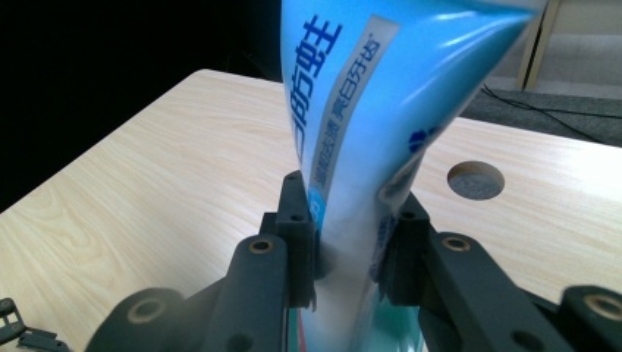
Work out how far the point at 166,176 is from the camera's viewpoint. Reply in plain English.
429 mm or so.
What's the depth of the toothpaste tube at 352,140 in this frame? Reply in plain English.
It's about 62 mm away.
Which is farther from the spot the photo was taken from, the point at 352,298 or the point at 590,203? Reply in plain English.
My answer is the point at 590,203.
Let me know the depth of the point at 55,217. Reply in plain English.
It's about 429 mm away.
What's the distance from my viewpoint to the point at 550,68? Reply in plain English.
Around 1231 mm.
